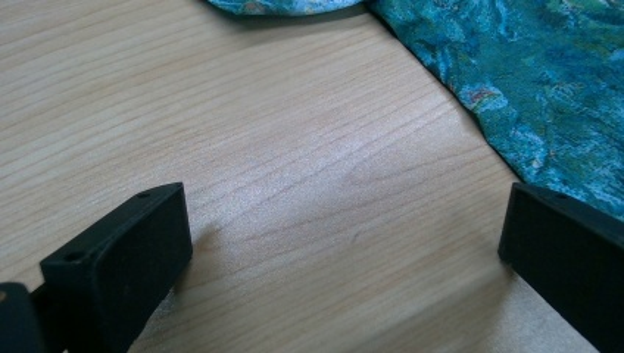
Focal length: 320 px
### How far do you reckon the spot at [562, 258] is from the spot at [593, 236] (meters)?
0.009 meters

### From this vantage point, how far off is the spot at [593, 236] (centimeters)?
6.1 centimeters

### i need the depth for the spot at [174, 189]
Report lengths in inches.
3.1 inches

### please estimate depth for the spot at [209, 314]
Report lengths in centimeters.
9.0 centimeters

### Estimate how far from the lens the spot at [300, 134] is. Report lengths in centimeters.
11.5 centimeters

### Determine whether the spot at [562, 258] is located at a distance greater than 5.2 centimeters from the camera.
Yes

